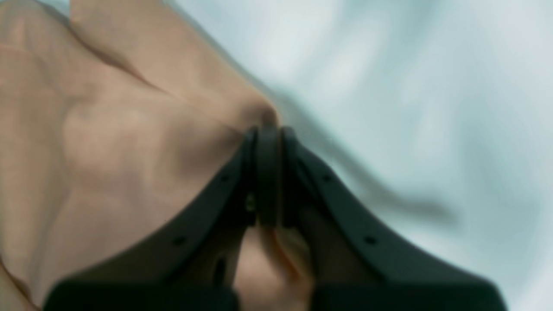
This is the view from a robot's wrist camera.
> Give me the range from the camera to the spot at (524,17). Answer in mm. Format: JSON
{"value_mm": 107}
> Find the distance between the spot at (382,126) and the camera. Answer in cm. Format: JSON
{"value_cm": 12.2}
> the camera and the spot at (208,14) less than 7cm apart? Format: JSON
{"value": false}
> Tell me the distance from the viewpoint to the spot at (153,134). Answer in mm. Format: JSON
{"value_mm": 133}
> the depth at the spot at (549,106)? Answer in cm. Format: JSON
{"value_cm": 10.6}
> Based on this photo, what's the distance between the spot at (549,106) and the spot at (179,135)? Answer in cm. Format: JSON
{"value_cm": 18.1}
